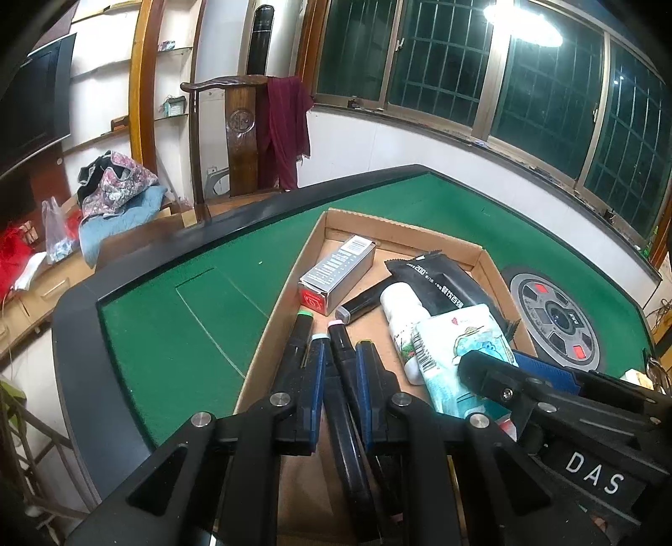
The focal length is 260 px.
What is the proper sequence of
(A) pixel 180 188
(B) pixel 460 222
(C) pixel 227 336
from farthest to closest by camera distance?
(A) pixel 180 188 → (B) pixel 460 222 → (C) pixel 227 336

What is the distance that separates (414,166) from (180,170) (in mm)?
1560

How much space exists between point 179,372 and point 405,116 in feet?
5.161

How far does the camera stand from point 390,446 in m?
0.063

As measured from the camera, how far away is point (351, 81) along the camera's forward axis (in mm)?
1311

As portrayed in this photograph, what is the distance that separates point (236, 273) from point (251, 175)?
81.2 cm

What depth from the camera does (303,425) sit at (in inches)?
2.71

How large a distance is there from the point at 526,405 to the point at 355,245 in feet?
0.636

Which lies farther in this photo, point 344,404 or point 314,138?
point 314,138

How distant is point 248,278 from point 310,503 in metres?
0.188

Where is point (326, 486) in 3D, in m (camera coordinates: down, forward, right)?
(0.110, 0.108, -0.006)

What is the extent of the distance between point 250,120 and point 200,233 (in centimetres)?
77.0

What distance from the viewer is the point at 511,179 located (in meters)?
0.972

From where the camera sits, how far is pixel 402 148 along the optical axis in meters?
1.251

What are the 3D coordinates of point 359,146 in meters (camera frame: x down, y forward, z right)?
(-0.833, 1.398, 0.132)

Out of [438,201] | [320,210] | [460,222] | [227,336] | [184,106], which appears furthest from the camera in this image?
[184,106]

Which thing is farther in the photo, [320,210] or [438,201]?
[438,201]

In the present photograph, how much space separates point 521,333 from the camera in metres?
0.179

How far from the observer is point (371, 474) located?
0.354ft

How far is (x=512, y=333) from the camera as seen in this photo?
169 mm

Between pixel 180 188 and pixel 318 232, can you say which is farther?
pixel 180 188

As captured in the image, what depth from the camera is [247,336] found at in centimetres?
17.9

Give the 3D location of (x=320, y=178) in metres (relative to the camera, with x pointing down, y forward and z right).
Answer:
(-0.726, 1.669, -0.116)
